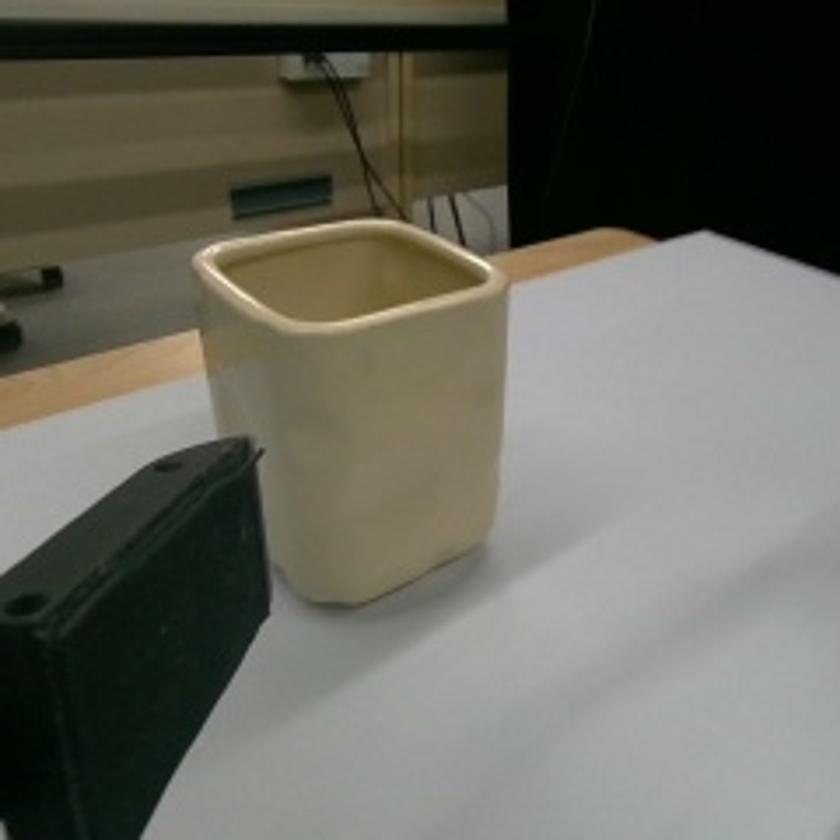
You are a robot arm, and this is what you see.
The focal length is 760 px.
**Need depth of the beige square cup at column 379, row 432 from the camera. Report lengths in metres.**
approximately 0.222 meters

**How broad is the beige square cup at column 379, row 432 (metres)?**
approximately 0.094 meters

